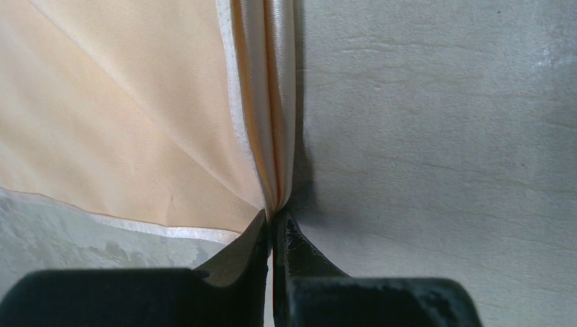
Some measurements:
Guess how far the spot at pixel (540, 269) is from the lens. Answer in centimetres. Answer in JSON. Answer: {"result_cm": 12.2}
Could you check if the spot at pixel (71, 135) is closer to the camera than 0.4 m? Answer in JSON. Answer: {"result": true}
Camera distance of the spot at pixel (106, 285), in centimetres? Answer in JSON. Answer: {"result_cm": 3.4}
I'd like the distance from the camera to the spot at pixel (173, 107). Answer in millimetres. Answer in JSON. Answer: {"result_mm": 144}
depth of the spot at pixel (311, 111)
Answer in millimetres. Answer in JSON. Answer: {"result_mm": 124}
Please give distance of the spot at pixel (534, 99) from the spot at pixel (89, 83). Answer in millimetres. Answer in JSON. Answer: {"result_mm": 194}
